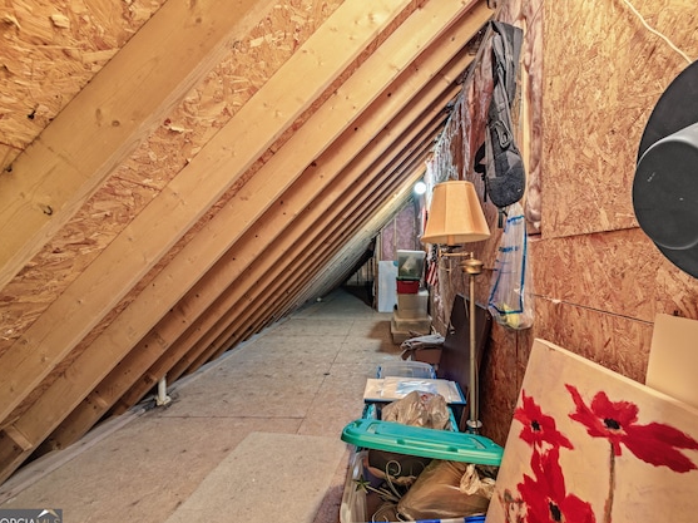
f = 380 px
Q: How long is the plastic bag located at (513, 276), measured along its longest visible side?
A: approx. 0.56 meters
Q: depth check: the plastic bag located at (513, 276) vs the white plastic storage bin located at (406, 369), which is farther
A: the white plastic storage bin
